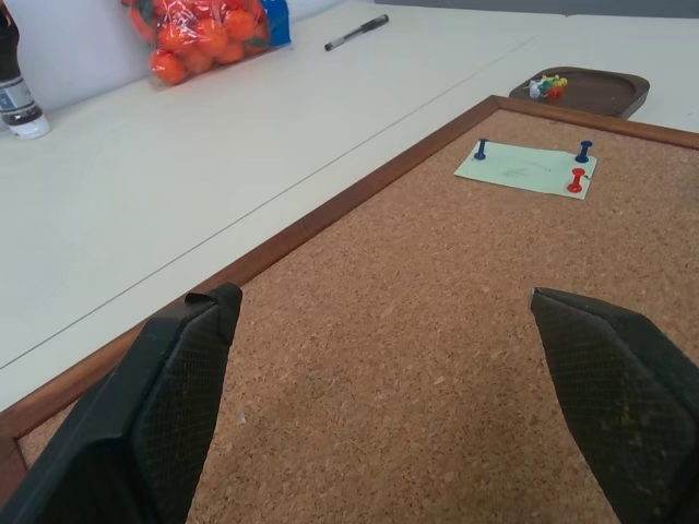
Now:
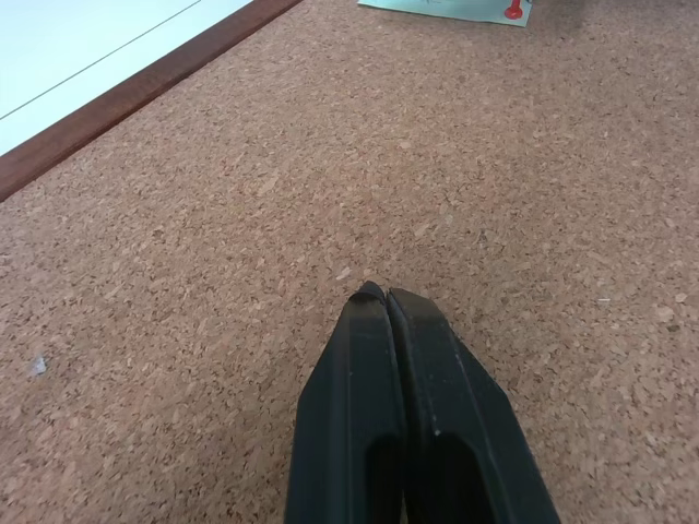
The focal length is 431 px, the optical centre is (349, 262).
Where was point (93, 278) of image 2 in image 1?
[272, 365]
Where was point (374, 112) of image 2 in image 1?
[463, 262]
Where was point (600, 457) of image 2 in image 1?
out of view
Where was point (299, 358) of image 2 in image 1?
[408, 435]
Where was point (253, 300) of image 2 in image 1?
[377, 392]
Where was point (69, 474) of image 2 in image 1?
[261, 490]
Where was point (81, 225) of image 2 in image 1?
[263, 328]
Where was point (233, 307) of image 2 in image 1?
[363, 395]
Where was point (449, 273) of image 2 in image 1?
[514, 388]
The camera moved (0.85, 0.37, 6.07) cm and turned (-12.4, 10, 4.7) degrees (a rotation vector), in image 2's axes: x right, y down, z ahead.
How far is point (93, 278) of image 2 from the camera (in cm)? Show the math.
In image 1: (272, 365)
Lens distortion: small
Corrected for the turn = (272, 365) rotated by (12.4, -10, -4.7) degrees = (200, 281)
Shift in x = 200 − 93 = 107 px
Pixels from centre = 200 − 349 = -149 px
Depth = (focal length × move right − pixels from centre × move ahead) ÷ shift = (431 × 0.85 − (-149) × 6.07) ÷ 107 = (366.35 − (-904.43)) ÷ 107 = 1270.78 ÷ 107 = 11.9 cm
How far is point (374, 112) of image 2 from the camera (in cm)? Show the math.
In image 1: (463, 262)
Lens distortion: small
Corrected for the turn = (463, 262) rotated by (12.4, -10, -4.7) degrees = (383, 162)
Shift in y = 162 − 112 = 50 px
Pixels from centre = 162 − 262 = -100 px
Depth = (focal length × move down − pixels from centre × move ahead) ÷ shift = (431 × 0.37 − (-100) × 6.07) ÷ 50 = (159.47 − (-607)) ÷ 50 = 766.47 ÷ 50 = 15.3 cm
